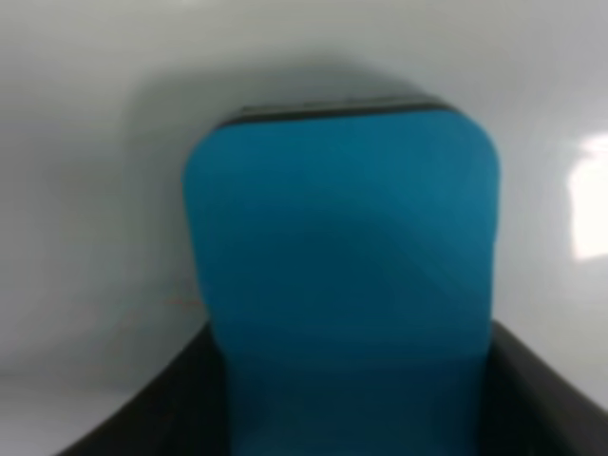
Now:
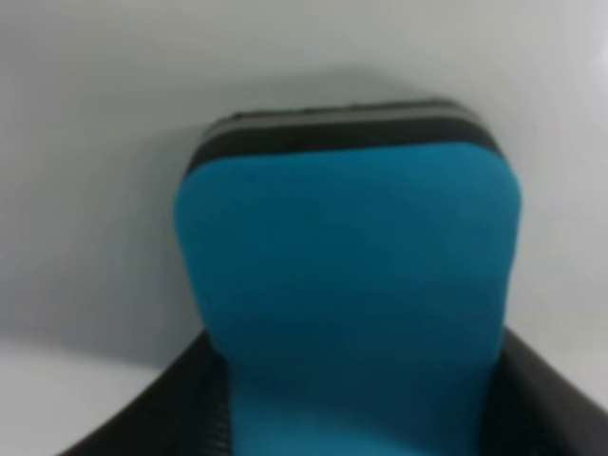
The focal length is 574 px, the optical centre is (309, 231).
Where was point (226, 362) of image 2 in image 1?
on the gripper
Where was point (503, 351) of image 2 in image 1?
on the gripper
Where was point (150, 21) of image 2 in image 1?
out of view
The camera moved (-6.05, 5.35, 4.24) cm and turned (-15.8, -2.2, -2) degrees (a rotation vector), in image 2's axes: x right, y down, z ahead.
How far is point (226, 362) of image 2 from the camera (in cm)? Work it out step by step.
In image 1: it moves with the camera, so can't triangulate
Depth: about 10.1 cm
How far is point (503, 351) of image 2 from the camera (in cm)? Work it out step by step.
In image 1: it moves with the camera, so can't triangulate
Depth: about 10.0 cm
